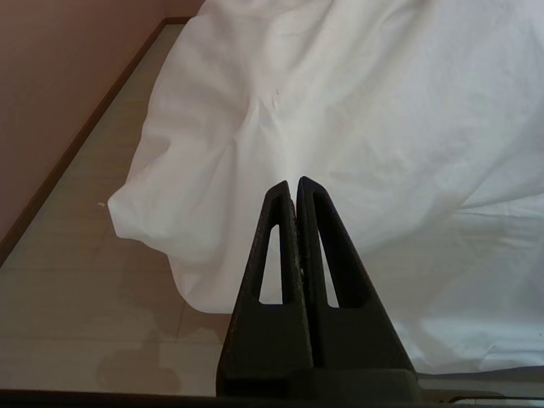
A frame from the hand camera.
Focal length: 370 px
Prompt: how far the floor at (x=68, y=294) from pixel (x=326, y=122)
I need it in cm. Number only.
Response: 92.4

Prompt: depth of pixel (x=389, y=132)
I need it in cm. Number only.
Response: 29.1

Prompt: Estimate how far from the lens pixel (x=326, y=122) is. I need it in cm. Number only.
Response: 29.1

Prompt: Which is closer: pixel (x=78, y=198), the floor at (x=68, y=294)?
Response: floor at (x=68, y=294)

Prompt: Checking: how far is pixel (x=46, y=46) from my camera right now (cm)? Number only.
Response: 122.4

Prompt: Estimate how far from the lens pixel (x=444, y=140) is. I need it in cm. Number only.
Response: 30.9

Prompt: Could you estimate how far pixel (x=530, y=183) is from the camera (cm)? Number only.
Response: 37.0

